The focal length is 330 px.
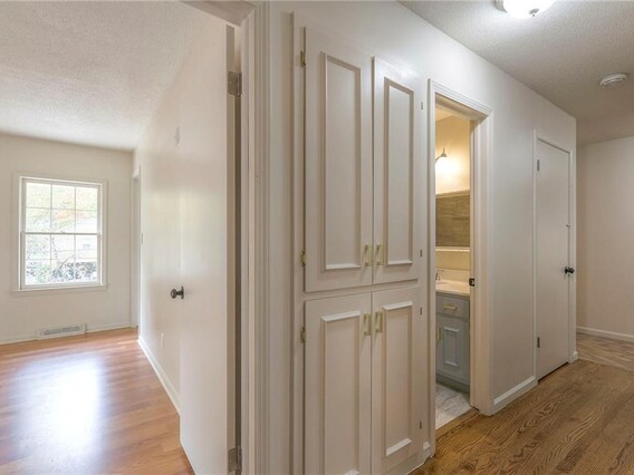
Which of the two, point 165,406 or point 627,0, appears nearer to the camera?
point 627,0

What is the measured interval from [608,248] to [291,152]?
15.2 ft

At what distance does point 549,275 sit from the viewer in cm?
291

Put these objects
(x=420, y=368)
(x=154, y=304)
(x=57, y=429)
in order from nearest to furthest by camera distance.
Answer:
(x=420, y=368) → (x=57, y=429) → (x=154, y=304)

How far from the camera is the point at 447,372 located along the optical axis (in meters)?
2.65

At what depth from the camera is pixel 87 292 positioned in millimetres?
4354

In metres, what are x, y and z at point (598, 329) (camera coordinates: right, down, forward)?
(3.58, 1.17, 4.16)

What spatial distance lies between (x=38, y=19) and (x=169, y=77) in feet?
2.62

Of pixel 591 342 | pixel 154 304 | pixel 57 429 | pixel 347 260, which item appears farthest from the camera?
pixel 591 342

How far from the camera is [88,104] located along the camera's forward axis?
3.01m

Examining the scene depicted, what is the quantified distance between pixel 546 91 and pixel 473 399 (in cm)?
254

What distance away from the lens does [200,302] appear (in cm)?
166

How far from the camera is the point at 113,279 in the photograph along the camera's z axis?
179 inches

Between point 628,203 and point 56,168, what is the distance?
7.03 meters

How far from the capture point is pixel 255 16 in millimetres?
1244

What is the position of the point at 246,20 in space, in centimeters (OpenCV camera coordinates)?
(-27, -84, 127)

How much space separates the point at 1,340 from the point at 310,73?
4832mm

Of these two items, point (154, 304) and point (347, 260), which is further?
point (154, 304)

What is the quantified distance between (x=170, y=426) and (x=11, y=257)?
334 centimetres

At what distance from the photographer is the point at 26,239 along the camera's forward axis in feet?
13.2

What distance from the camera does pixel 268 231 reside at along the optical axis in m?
1.25

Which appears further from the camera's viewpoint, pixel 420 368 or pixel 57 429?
pixel 57 429

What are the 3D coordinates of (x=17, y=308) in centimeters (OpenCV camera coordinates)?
(-360, 85, 395)
